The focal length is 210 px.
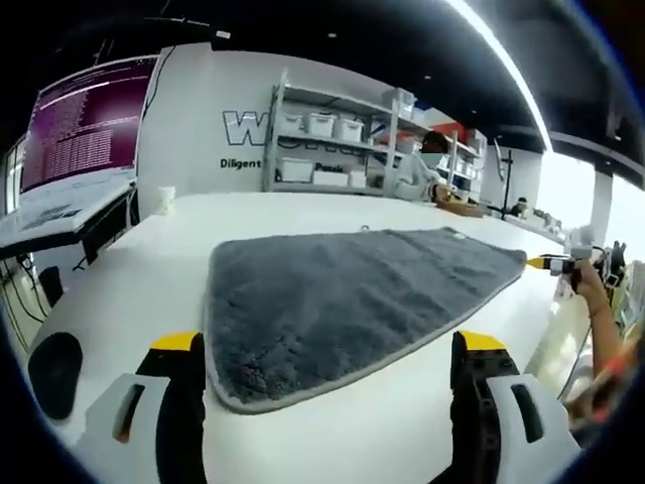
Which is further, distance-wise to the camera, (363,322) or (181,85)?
(181,85)

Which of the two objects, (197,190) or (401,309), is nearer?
(401,309)

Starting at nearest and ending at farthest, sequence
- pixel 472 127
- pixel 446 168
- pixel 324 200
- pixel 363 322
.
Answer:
pixel 363 322 < pixel 324 200 < pixel 446 168 < pixel 472 127

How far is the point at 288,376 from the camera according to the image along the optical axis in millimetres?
133

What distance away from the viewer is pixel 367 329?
0.19 meters

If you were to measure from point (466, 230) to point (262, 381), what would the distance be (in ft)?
2.91

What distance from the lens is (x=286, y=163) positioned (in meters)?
2.31

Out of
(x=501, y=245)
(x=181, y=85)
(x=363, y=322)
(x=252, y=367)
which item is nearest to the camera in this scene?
(x=252, y=367)

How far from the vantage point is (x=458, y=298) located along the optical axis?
9.91 inches

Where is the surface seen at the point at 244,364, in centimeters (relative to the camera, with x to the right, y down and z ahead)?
(-6.2, 9.3, 13.4)

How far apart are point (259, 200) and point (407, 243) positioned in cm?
63.3

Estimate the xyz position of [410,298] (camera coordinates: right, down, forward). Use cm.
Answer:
(10.6, 7.3, 24.9)

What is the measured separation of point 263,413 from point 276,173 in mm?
2566

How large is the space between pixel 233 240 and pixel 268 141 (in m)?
2.49

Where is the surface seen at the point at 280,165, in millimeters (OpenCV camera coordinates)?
(-538, -884, 2359)

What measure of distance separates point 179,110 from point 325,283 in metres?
2.87

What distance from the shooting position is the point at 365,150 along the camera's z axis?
3.04 metres

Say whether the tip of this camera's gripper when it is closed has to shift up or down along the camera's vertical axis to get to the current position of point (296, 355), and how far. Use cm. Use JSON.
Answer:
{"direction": "down", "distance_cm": 4.2}

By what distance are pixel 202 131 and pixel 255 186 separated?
41.01 inches

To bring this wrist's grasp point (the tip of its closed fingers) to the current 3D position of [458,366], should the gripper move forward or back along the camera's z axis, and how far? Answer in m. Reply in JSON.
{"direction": "back", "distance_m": 0.052}

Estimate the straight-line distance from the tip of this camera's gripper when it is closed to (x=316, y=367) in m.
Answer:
0.05

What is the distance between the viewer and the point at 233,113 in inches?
85.07

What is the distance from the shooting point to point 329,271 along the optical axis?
0.30m

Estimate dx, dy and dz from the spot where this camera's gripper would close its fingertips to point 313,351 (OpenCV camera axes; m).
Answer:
(-0.008, 0.041, 0.036)

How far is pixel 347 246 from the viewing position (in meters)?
0.40

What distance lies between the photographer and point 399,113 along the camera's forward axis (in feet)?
8.17
